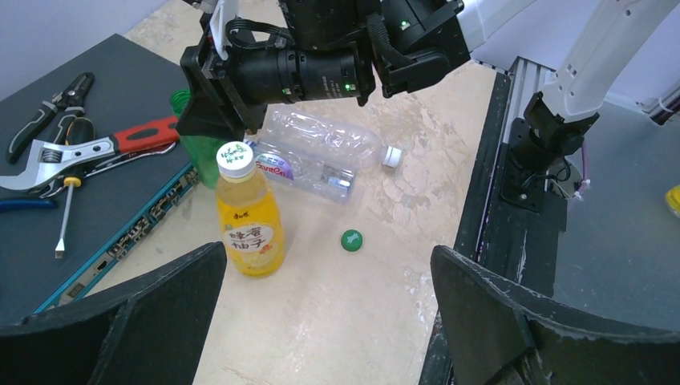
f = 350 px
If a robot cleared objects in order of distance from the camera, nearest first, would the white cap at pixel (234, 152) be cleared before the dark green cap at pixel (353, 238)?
yes
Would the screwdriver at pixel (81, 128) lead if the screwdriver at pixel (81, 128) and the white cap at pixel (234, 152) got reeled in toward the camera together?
no
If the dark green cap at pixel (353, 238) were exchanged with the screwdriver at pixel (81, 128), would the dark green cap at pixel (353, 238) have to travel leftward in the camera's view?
yes
